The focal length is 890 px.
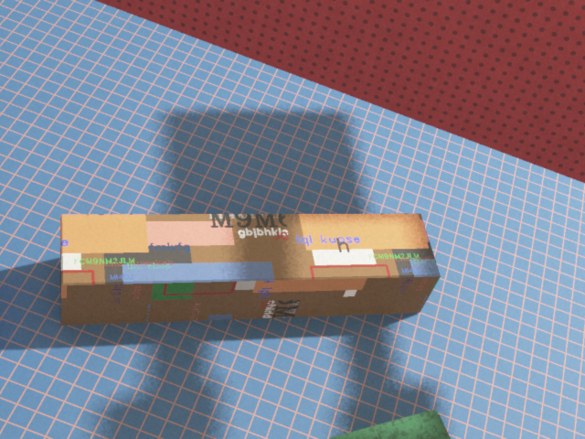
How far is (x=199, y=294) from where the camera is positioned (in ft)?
1.476

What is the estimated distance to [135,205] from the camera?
510mm

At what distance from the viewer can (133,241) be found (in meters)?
0.448

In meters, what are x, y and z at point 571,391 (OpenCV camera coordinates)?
(0.154, 0.095, 0.491)

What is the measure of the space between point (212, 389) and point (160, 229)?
0.085 m

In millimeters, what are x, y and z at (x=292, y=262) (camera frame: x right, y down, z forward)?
(0, 22, 460)

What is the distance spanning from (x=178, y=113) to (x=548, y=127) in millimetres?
552

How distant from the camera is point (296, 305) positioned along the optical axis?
0.474m

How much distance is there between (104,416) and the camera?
0.427 metres

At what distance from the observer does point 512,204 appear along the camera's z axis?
57.3 cm

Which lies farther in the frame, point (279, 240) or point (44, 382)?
point (279, 240)

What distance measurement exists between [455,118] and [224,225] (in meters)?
0.602

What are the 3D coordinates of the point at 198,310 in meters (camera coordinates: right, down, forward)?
(-0.048, 0.047, 0.462)

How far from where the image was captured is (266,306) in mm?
470

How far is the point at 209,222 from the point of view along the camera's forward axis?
0.465m

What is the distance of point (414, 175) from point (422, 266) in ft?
0.359

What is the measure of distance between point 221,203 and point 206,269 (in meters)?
0.085

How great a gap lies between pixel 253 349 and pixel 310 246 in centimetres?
6.1

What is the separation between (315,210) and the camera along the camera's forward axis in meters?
0.535
